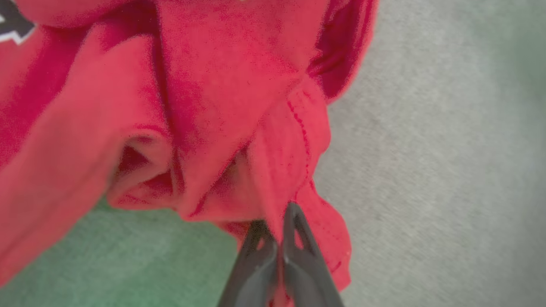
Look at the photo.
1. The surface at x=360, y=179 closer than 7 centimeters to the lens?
No
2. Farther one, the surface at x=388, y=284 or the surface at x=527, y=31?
The surface at x=527, y=31
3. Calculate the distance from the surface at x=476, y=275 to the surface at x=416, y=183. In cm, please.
6.7 centimeters
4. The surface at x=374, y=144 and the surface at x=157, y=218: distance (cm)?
11.5 centimeters
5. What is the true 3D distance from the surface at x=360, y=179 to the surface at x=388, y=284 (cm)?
5.5 centimeters
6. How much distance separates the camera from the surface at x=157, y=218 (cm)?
12.1 centimeters
